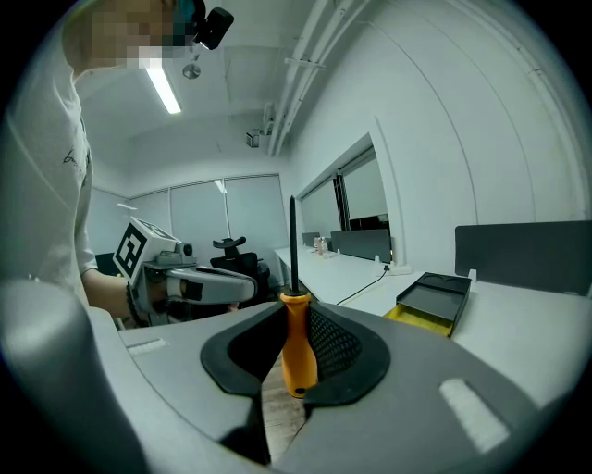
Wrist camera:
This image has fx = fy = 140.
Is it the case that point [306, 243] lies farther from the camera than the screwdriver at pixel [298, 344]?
Yes.

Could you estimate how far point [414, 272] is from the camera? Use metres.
0.65 m.

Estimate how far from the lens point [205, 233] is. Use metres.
2.48 m.

